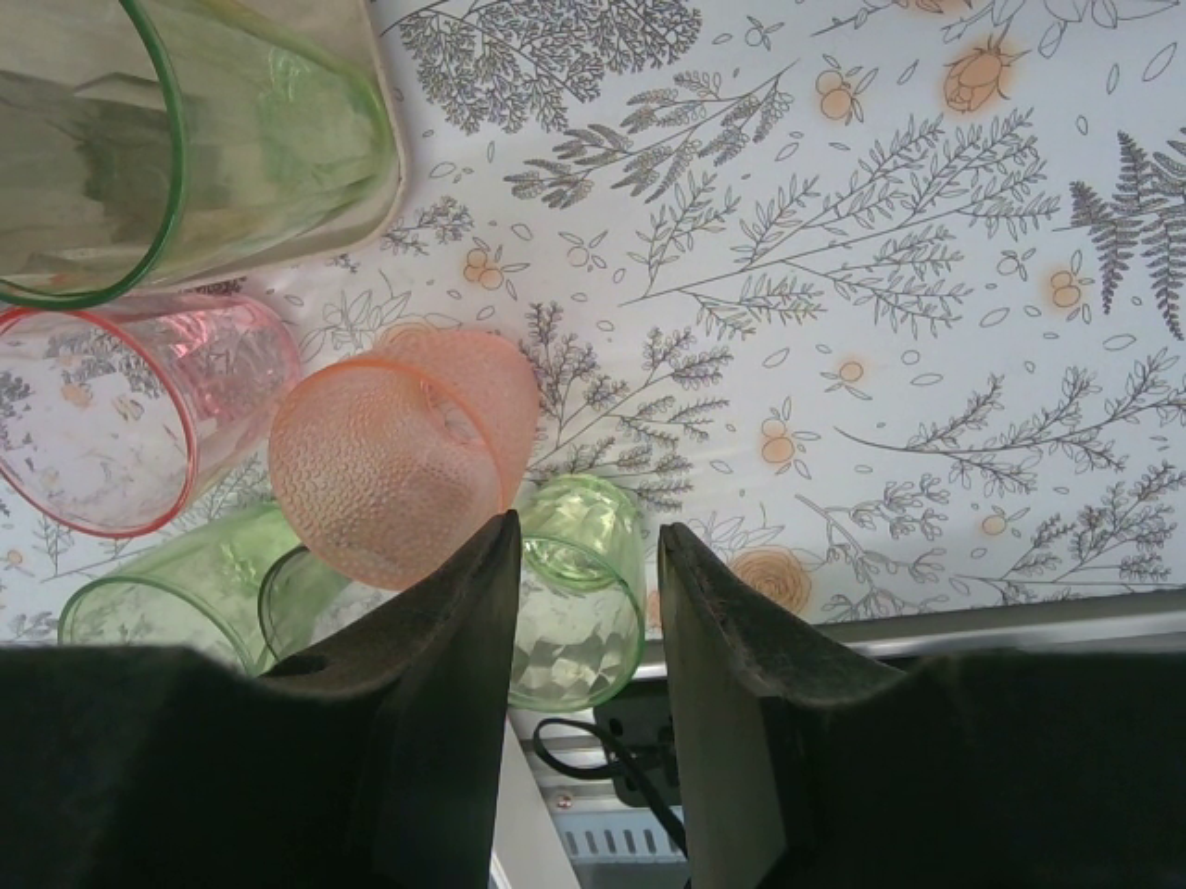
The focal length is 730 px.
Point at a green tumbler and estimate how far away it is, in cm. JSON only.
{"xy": [582, 591], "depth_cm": 33.7}
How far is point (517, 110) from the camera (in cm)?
27.1
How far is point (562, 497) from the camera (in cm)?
28.5
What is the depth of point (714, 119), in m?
0.26
